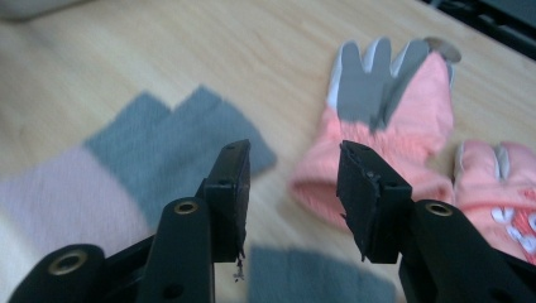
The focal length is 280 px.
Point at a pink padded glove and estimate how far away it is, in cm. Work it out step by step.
Location: (387, 111)
Endpoints: (320, 133), (449, 133)
Size in the image = 449 - 320 = 129 px
Real size ≈ 9.3 cm
Depth = focal length * real size / size in the image = 280 * 9.3 / 129 = 20.2 cm
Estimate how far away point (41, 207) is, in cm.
17.1
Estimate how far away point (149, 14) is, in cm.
29.1
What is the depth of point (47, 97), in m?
0.218
